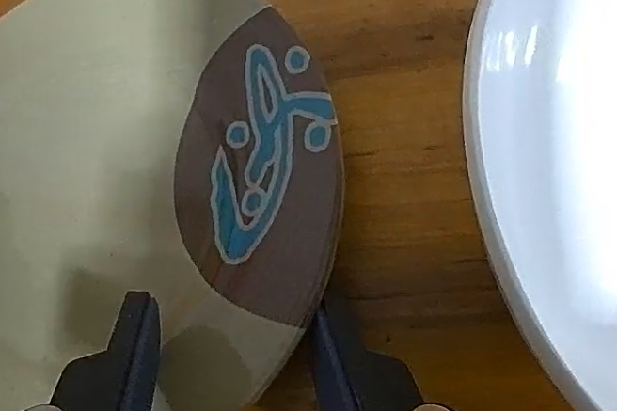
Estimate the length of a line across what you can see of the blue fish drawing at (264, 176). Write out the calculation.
True span ≈ 4.1 cm
Endpoints: (240, 264), (289, 91)
Span in the image = √((289 - 240)² + (264 - 91)²) = 180 px
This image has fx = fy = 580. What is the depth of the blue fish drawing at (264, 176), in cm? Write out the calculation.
Distance from the camera = focal length × true span / span in the image = 580 × 4.1 / 180 = 13.2 cm
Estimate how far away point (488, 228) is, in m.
0.069
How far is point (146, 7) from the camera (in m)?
0.160
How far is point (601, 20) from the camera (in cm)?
7.6
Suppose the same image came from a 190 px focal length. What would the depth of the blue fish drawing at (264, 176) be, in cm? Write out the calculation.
Distance from the camera = focal length × true span / span in the image = 190 × 4.1 / 180 = 4.3 cm
